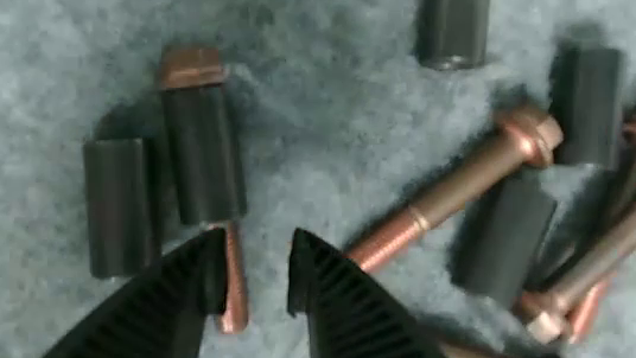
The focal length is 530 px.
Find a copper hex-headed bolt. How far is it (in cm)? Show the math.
Pixel: (529, 135)
Edge pixels: (382, 224), (555, 120)
Span in pixels = sqrt((555 - 382)^2 + (224 - 120)^2) = 202 px
Real span ≈ 5.3 cm
Distance from the camera = focal length * real span / span in pixels = 530 * 5.3 / 202 = 13.9 cm
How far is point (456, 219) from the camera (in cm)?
14.9
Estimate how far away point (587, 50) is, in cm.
15.0
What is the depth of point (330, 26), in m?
0.143
